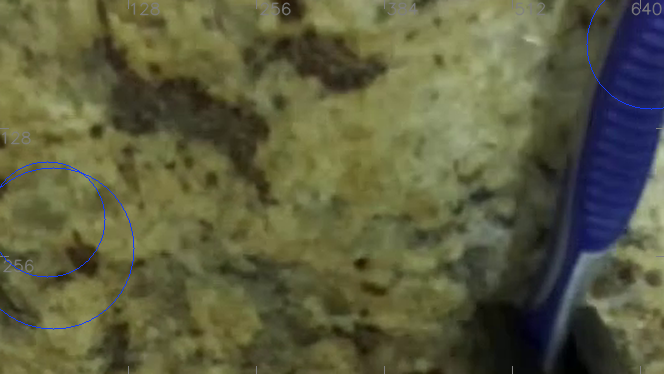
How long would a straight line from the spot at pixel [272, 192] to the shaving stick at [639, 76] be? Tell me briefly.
Close to 6.5 centimetres.
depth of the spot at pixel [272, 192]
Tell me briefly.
16.4 centimetres from the camera.
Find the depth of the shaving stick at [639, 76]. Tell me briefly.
13.9 centimetres from the camera.
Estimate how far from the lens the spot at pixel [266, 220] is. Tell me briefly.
About 16.6 centimetres.
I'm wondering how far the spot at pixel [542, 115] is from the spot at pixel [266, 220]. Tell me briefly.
Roughly 5.2 centimetres in a straight line.
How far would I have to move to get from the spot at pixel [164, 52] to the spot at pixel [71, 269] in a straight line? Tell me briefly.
Around 4.5 centimetres, point to point.
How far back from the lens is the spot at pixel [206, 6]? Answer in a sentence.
The camera is 15.6 centimetres from the spot at pixel [206, 6].
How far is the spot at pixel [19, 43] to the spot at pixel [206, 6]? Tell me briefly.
Straight line: 3.3 centimetres.
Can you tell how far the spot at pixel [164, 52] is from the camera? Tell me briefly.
Depth: 15.8 centimetres.
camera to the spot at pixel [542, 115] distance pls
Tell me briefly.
Approximately 15.7 centimetres.
